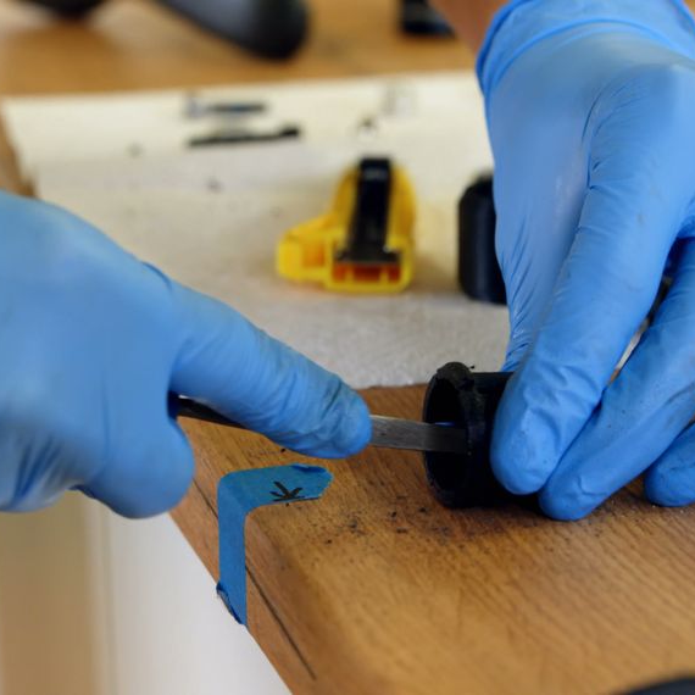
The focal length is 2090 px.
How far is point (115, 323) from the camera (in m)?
0.535
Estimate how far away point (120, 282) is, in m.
0.537
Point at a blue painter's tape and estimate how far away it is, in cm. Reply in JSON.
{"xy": [242, 505], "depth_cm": 58.5}
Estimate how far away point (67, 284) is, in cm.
53.0
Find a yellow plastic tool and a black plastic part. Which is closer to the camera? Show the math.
Yellow plastic tool: at (357, 234), depth ≈ 75.3 cm
Black plastic part: at (478, 421), depth ≈ 57.9 cm
Depths: 57.9 < 75.3
Closer to the camera: black plastic part
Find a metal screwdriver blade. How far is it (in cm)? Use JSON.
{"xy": [382, 429], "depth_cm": 58.2}
